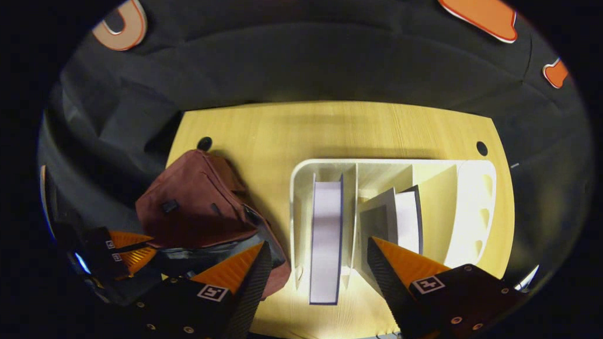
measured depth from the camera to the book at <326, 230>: 6.6 inches
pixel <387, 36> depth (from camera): 7.4 inches
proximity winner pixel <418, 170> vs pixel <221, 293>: pixel <221, 293>
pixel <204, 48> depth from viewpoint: 9.0 inches
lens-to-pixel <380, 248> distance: 4.7 inches
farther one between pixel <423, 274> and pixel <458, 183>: pixel <458, 183>
